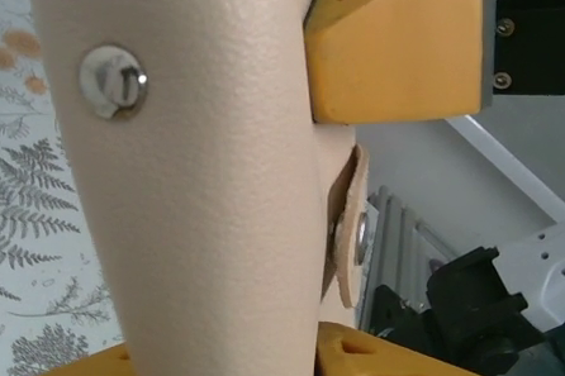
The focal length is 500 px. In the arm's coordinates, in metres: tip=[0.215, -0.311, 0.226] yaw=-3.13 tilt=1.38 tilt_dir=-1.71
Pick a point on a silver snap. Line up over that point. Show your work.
Silver snap: pixel (112, 75)
Going straight down, the gripper lands at: (248, 350)
Error right in the picture ≈ -0.046 m
Error up in the picture ≈ -0.008 m, after correcting for the viewing angle (in raw pixels, the point is above the landing spot)
Picture right, in the arm's axes = (cos(yaw), sin(yaw)) = (cos(-3.13), sin(-3.13)) = (-1.000, -0.012)
Picture up, in the arm's axes = (-sin(yaw), cos(yaw)) = (0.012, -1.000)
Move = error right × picture right + error up × picture up = -0.046 × (-1.000, -0.012) + (-0.008) × (0.012, -1.000) = (0.046, 0.009) m
New position = tip + move = (0.215, -0.311) + (0.046, 0.009) = (0.261, -0.302) m
Distance to move = √(0.046² + 0.009²) = 0.047 m
Lined up to begin with (within 0.02 m)? 0.047 ≥ 0.02, so no
